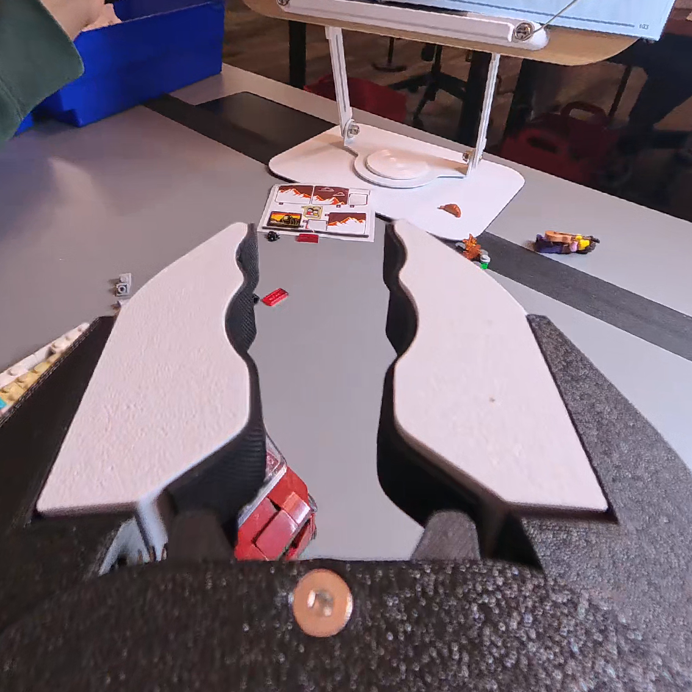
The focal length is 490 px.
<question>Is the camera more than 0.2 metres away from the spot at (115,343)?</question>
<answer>no</answer>
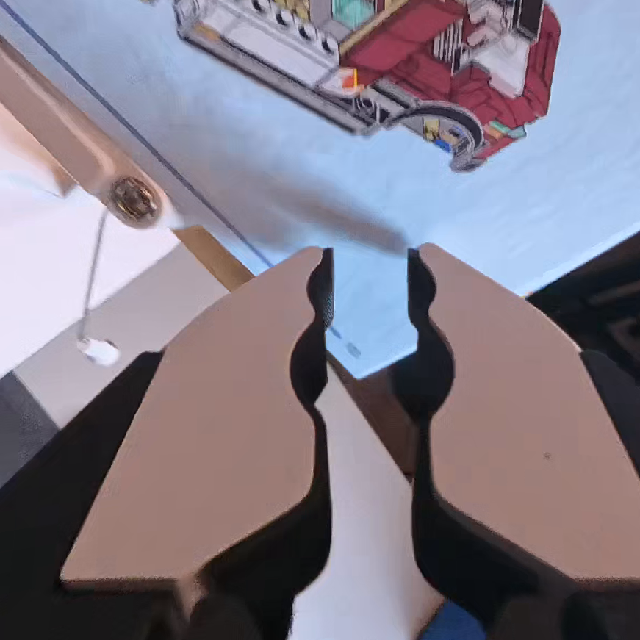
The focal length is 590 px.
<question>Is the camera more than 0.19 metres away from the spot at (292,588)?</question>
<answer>no</answer>
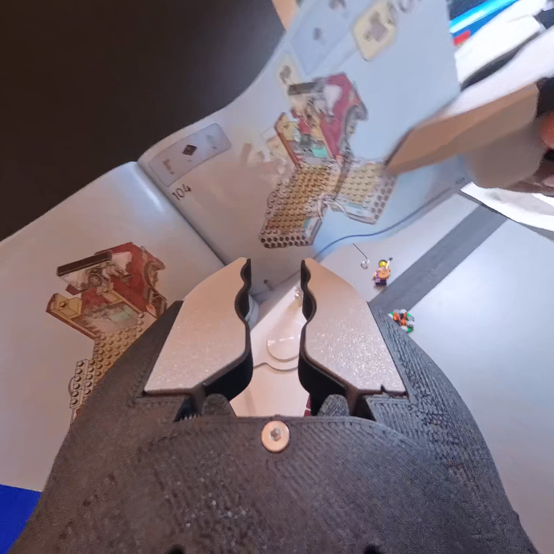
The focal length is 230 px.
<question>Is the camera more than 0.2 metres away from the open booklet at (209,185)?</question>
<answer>no</answer>
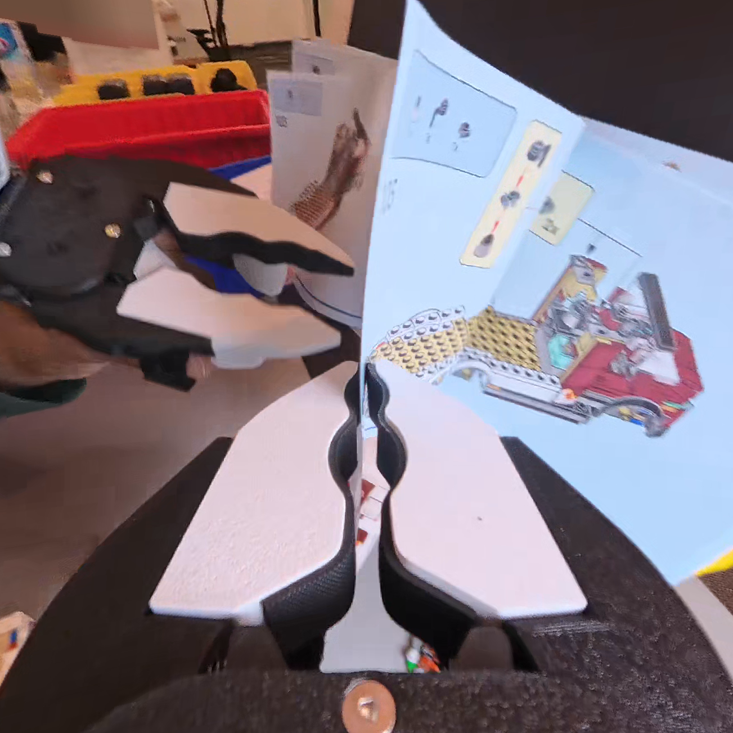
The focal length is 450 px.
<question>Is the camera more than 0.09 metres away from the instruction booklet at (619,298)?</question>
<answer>yes</answer>
